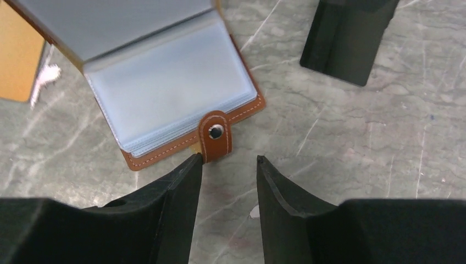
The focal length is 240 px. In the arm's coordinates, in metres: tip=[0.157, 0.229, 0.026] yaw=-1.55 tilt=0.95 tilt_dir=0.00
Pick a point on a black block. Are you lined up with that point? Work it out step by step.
Black block: pixel (349, 35)
Spot straight below the gripper: (228, 159)
Gap right in the image ≈ 0.091 m
Gap up in the image ≈ 0.092 m
Image right, in the arm's axes = (cos(yaw), sin(yaw)) = (cos(-1.55), sin(-1.55)) = (0.021, -1.000)
Image up, in the arm's axes = (-sin(yaw), cos(yaw)) = (1.000, 0.021)
Move = gap right × image right + gap up × image up = 0.091 × (0.021, -1.000) + 0.092 × (1.000, 0.021) = (0.094, -0.089) m
Goal = tip + move = (0.157, 0.229) + (0.094, -0.089) = (0.251, 0.140) m
Length of the move = √(0.094² + (-0.089)²) = 0.129 m
Lined up (within 0.02 m)? 0.129 ≥ 0.02, so no
